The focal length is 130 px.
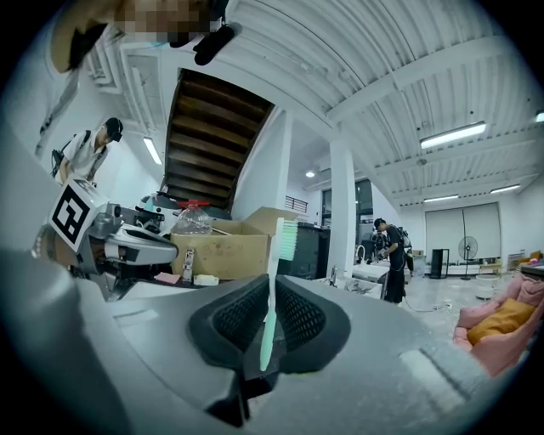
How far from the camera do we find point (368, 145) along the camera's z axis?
5.931 feet

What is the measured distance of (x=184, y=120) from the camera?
1.272 m

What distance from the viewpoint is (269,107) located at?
54.41 inches

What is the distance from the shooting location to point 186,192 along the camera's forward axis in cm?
213.6

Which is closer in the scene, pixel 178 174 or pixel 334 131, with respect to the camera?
pixel 334 131

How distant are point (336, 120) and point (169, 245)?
2016 mm

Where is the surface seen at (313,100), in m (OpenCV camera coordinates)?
(0.518, -1.429, 1.277)

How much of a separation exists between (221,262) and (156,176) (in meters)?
4.736

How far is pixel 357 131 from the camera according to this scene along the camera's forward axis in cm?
160.0

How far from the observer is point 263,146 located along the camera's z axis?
1.723 meters

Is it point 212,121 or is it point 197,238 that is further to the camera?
point 212,121

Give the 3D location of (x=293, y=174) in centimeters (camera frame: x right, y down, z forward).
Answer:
(92.7, -168.8, 541.9)

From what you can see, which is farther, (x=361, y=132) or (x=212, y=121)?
(x=361, y=132)

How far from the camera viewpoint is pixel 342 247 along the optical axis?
131.1cm

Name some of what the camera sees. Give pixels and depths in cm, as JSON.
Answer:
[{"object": "toothbrush", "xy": [271, 293], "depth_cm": 10.2}]

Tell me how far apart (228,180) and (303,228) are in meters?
1.633

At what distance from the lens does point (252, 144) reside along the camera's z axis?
1737mm

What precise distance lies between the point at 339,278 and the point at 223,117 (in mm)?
2268
